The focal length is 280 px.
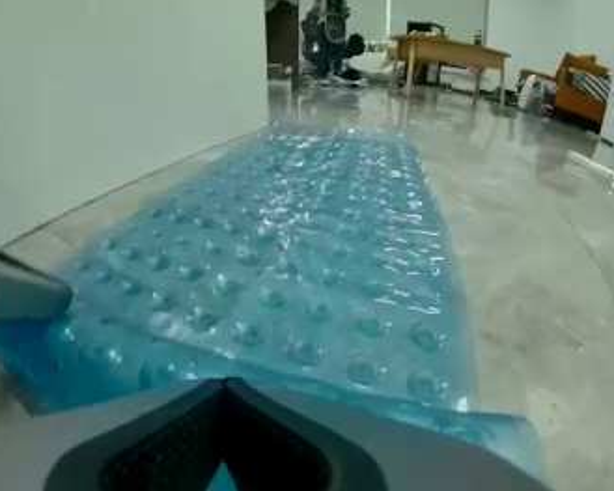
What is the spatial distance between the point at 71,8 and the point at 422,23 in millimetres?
5134

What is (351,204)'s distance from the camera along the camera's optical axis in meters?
0.399

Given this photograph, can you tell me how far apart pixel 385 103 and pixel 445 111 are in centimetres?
33.8

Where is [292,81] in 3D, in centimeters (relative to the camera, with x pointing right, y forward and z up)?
(-6.4, 214.0, 131.4)

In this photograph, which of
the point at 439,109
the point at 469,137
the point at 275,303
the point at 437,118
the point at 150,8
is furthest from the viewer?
the point at 439,109

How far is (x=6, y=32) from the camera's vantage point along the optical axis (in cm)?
18.0

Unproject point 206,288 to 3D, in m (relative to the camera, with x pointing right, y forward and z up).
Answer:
(-0.083, 0.226, -0.037)

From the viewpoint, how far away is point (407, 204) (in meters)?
0.414

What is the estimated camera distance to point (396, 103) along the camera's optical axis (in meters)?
1.556

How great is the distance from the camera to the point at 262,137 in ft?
2.357

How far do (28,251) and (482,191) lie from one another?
716mm

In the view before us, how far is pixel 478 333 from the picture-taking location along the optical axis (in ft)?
0.745

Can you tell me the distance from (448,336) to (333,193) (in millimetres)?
261

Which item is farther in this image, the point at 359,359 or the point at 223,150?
the point at 223,150

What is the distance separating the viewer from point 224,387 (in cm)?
9.3

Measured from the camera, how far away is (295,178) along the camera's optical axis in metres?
0.467

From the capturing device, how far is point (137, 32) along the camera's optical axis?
1.210 ft

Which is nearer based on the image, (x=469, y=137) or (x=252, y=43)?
(x=252, y=43)

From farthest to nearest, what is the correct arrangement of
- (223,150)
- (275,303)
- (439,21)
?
(439,21), (223,150), (275,303)

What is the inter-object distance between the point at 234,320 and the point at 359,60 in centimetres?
571.1

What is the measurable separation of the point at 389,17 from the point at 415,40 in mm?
3681

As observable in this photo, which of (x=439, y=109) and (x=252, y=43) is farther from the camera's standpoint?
(x=439, y=109)

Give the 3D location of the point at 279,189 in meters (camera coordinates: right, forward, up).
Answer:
(-0.040, 0.425, 0.084)
